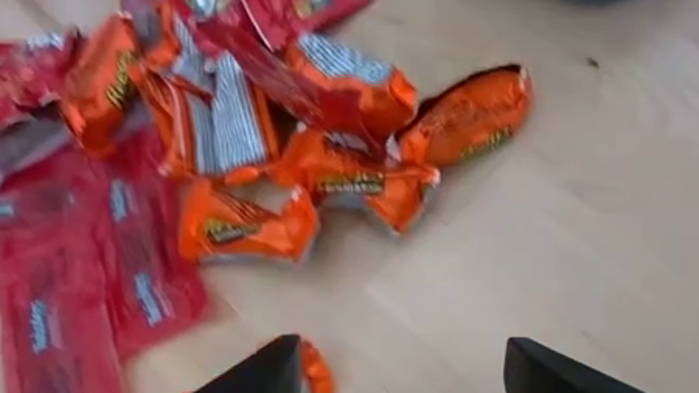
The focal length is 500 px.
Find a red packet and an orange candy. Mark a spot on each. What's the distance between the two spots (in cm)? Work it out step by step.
Red packet: at (64, 379), depth ≈ 23.6 cm
Orange candy: at (468, 120), depth ≈ 21.8 cm
Gap across the image ≈ 22.0 cm
Depth gap = 23.6 - 21.8 = 1.8 cm
Total distance = √(gap across the image² + depth gap²) = √(22.0² + 1.8²) = 22.1 cm
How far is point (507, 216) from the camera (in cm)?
22.5
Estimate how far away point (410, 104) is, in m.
0.221
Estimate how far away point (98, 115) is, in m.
0.253
